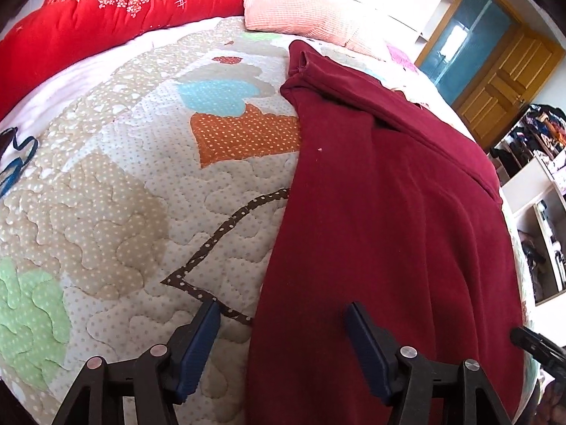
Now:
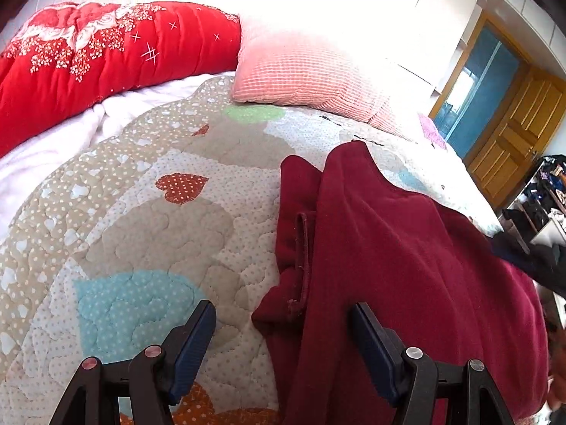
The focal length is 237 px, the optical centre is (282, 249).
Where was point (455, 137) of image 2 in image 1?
[444, 82]
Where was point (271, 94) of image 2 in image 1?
[272, 25]
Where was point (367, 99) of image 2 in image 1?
[341, 28]
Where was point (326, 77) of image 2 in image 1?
[311, 14]
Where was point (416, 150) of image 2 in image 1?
[385, 66]
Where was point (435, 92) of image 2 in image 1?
[421, 38]
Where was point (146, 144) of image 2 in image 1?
[196, 47]
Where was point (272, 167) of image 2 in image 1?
[278, 56]
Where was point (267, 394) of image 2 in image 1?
[289, 112]
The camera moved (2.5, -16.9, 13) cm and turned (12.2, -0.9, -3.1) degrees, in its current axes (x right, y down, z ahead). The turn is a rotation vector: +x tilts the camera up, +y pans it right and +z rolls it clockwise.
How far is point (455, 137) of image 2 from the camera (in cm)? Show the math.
Match in image 1: (444, 82)
Lens distortion: too large to triangulate
Estimated depth ≈ 223.3 cm
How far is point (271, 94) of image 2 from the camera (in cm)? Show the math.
Match in image 1: (272, 25)
Lens distortion: too large to triangulate
Estimated depth ≈ 29.9 cm
